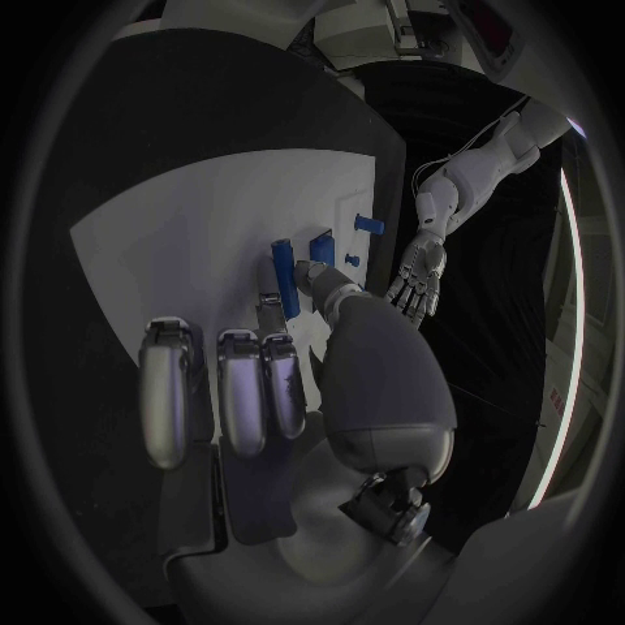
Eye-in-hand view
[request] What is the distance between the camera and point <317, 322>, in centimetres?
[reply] The depth is 26.5 centimetres.
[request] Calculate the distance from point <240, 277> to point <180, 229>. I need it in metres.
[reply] Approximately 0.059 metres.
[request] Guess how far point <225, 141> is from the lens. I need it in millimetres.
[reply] Around 94 millimetres.
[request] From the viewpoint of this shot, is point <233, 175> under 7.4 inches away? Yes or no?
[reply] yes
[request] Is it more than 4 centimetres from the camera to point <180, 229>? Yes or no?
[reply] yes
